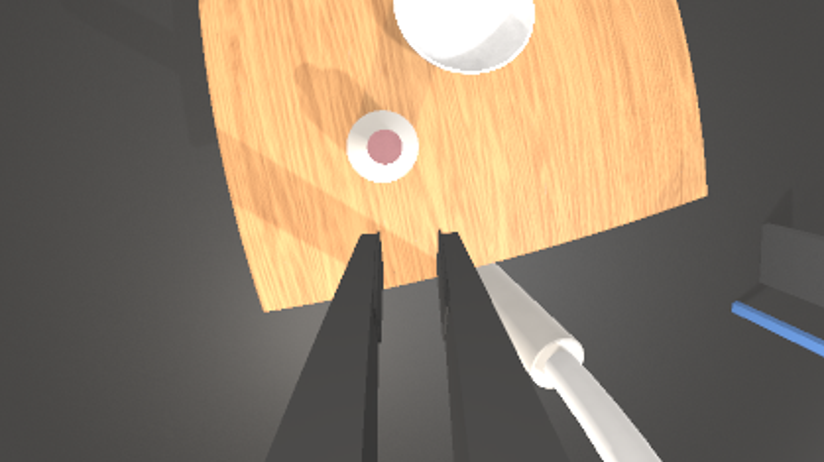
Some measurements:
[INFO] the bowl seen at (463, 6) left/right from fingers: 7.5 centimetres right
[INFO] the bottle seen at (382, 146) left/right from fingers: 2.1 centimetres left
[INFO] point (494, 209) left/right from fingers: 11.4 centimetres right
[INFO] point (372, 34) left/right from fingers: 4.1 centimetres left
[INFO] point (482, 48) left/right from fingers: 9.8 centimetres right
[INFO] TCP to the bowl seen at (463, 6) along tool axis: 43.8 centimetres
